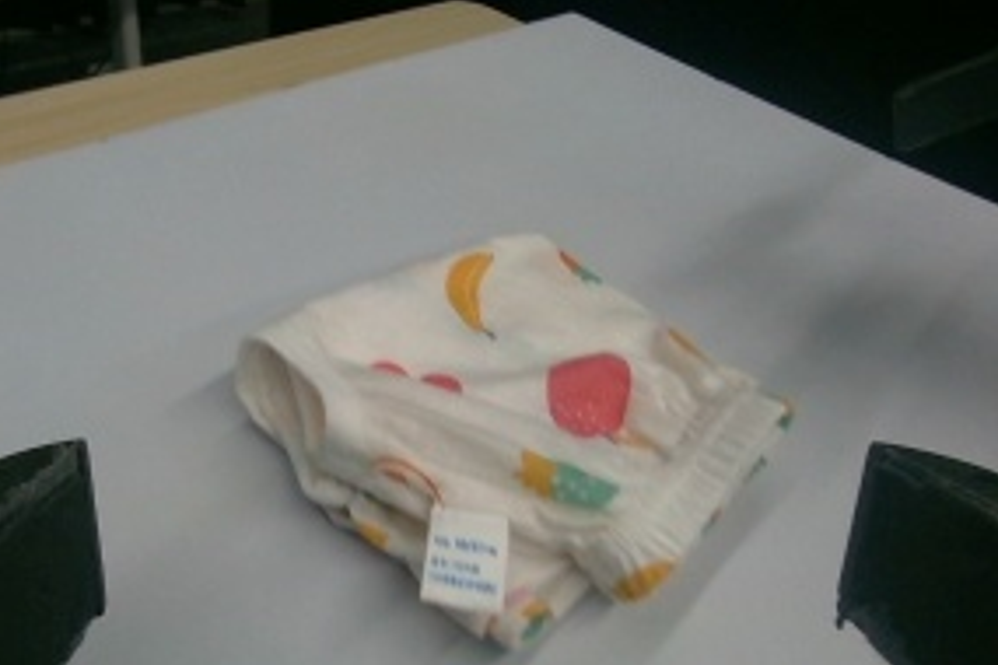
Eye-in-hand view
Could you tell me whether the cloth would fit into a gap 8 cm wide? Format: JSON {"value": false}
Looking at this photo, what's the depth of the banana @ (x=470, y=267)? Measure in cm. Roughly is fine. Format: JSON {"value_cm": 29}
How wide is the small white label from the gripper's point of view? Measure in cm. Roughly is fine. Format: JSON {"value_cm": 2}
